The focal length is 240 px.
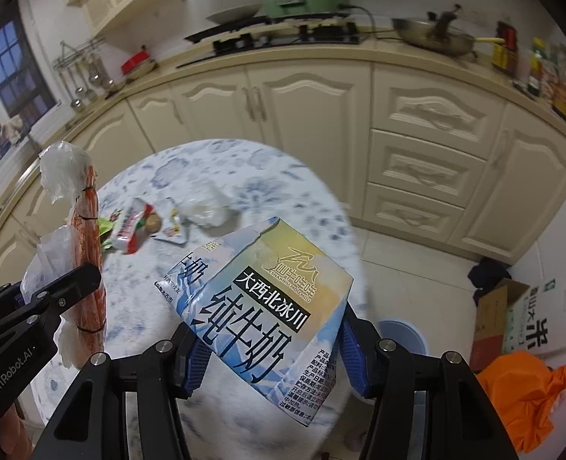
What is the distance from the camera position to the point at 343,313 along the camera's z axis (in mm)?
91

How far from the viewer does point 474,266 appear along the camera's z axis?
0.829 metres

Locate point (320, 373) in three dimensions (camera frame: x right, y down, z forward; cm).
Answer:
(1.4, 5.2, 7.5)

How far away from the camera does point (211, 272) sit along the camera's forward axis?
0.292 feet

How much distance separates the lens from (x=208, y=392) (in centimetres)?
15.2

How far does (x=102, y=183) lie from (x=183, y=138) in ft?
1.685

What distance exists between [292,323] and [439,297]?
3.314 feet

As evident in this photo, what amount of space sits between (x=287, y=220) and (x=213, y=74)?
75.9cm

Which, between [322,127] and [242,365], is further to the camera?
[322,127]

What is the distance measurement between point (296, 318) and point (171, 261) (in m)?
0.202

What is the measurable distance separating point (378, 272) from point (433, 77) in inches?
30.11

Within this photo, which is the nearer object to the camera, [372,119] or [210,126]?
[372,119]

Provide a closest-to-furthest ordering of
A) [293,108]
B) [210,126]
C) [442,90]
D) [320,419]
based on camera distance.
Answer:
[320,419]
[442,90]
[293,108]
[210,126]

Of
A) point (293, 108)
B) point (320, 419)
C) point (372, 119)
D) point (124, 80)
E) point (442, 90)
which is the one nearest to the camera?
point (320, 419)

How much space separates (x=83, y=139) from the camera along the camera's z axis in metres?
0.800

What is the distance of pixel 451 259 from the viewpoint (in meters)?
0.894

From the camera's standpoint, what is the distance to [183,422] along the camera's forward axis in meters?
0.135

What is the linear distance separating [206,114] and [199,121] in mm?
68

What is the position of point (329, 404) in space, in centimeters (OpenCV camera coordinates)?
(3.6, 12.7, 13.7)

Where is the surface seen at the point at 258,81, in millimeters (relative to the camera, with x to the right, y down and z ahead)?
(-76, -493, 675)

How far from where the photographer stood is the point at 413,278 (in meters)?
0.884

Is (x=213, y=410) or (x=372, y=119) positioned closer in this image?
(x=213, y=410)

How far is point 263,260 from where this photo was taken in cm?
9.7
